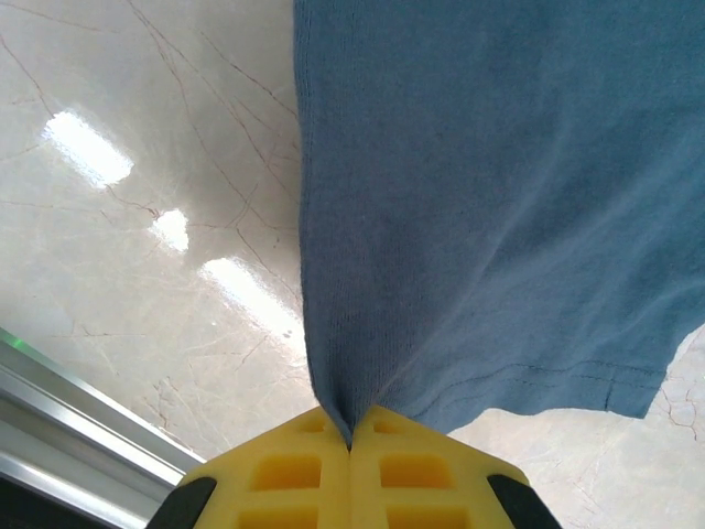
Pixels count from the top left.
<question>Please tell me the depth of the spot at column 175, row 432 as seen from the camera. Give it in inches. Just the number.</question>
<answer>5.7</answer>
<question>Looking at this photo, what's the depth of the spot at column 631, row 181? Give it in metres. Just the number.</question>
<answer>0.120</answer>
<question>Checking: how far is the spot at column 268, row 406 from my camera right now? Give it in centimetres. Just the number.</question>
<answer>14.6</answer>
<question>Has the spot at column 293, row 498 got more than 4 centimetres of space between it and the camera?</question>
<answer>Yep.</answer>
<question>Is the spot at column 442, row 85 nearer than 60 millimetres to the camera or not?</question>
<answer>Nope.</answer>
